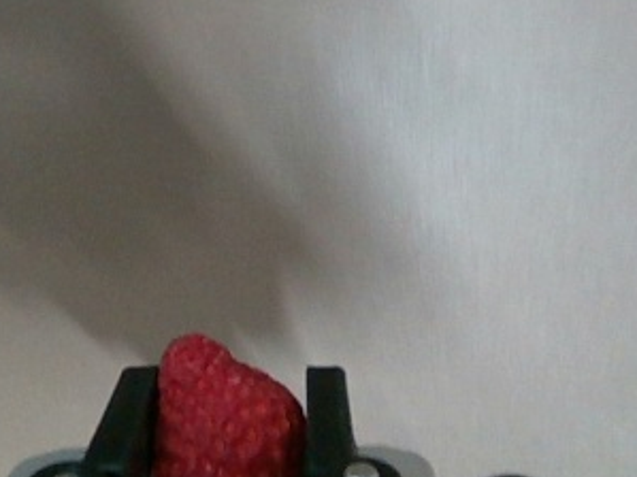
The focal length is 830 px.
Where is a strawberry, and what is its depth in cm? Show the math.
Pixel: (224, 443)
Edges: (154, 446), (305, 446)
Size in pixels = 305 - 154 = 151 px
Physical size ≈ 2.5 cm
Depth = focal length * physical size / size in pixels = 830 * 2.5 / 151 = 13.7 cm
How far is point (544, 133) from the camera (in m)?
0.178
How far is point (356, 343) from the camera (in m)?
0.187
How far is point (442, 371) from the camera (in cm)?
18.9
